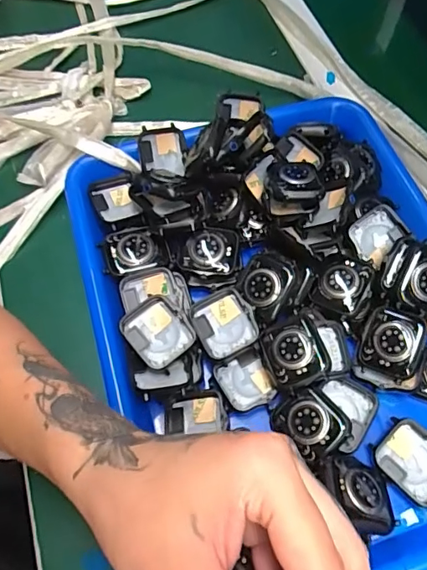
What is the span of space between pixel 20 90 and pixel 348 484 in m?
0.418

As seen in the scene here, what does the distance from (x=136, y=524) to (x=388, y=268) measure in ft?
0.725

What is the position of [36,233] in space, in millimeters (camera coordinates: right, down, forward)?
(-134, -40, 379)

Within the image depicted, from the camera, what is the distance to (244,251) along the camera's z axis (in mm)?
349

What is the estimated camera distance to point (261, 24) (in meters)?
0.511

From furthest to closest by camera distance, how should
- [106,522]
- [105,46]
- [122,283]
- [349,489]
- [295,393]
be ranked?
[105,46], [122,283], [295,393], [349,489], [106,522]

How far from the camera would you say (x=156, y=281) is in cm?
33.3

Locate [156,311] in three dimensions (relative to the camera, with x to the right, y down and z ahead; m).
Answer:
(-0.036, 0.017, 0.318)

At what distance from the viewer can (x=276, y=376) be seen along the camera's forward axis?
0.297 metres

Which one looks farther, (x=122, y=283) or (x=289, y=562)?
(x=122, y=283)

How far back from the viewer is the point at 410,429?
0.292 meters

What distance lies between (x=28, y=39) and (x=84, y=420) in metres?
0.400

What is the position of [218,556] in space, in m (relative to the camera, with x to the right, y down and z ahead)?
(0.003, 0.098, 0.177)

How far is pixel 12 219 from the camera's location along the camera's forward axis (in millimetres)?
383

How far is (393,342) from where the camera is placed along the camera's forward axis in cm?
30.0

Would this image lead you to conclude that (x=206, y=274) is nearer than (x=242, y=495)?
No

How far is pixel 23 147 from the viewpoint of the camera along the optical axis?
41.1 centimetres

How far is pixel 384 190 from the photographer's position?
36.5cm

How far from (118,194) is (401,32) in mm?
908

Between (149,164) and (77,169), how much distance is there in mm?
54

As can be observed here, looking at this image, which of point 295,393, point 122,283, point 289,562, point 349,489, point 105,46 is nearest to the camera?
point 289,562

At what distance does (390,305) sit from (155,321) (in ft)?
0.503

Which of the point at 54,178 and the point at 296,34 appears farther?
the point at 296,34
